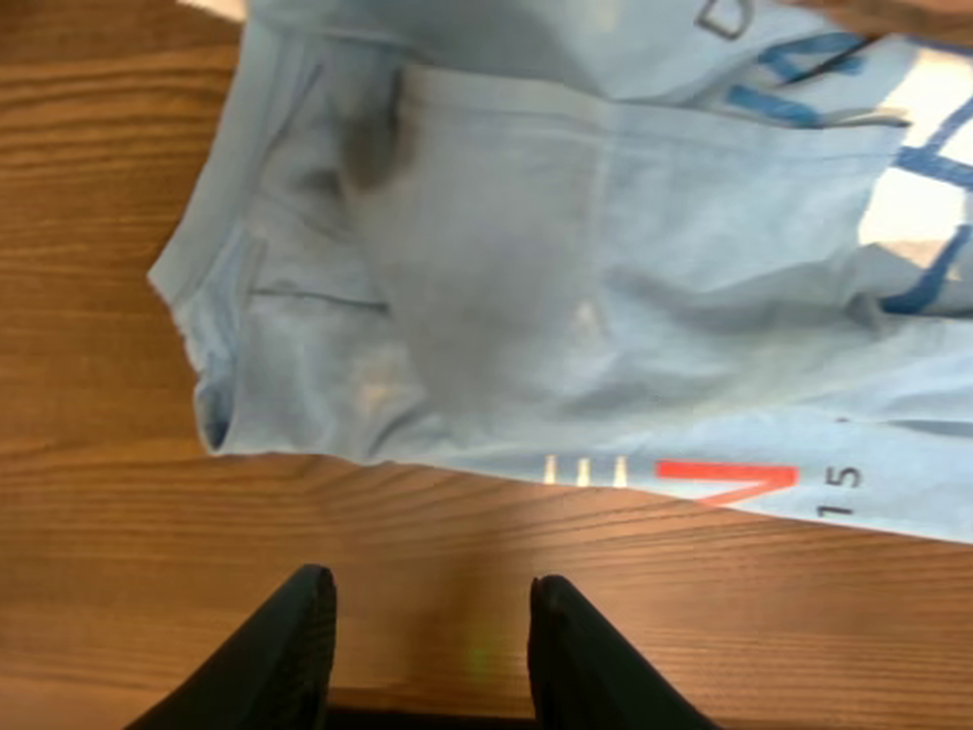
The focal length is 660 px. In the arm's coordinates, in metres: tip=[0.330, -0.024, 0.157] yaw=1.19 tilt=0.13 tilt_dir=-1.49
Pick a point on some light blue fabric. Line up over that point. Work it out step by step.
Light blue fabric: at (611, 242)
Going straight down, the gripper lands at: (489, 237)
Offset right in the image ≈ 0.043 m
Offset up in the image ≈ 0.000 m
Image right, in the arm's axes = (cos(yaw), sin(yaw)) = (cos(1.19), sin(1.19)) = (0.372, 0.928)
Image up, in the arm's axes = (-sin(yaw), cos(yaw)) = (-0.928, 0.372)
Move = offset right * image right + offset up * image up = 0.043 * (0.372, 0.928) + 0.000 * (-0.928, 0.372) = (0.016, 0.040) m
Target = tip + move = (0.330, -0.024) + (0.016, 0.040) = (0.346, 0.016) m
Length of the move = sqrt(0.016^2 + 0.040^2) = 0.043 m
Lined up before the move (within 0.02 m)? 0.043 >= 0.02, so no
